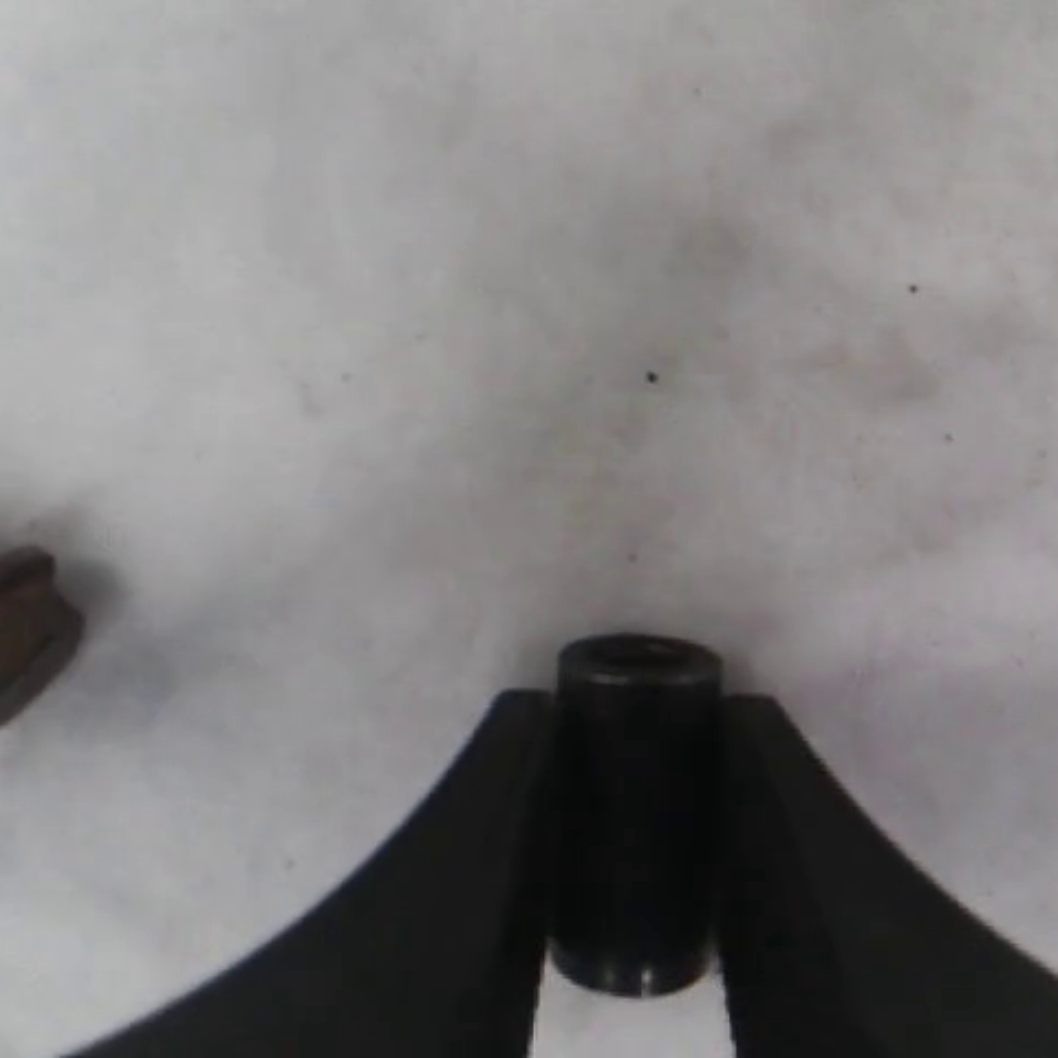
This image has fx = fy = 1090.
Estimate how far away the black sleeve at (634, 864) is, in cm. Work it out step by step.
Actual size ≈ 3.6 cm
Edges: (631, 997), (641, 636)
Apparent size = √((641 - 631)² + (997 - 636)²) = 361 px
Distance = focal length · actual size / apparent size = 1090 · 3.6 / 361 = 10.9 cm
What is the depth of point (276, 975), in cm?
6.6
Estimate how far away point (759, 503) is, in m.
0.122
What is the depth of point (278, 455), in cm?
11.6
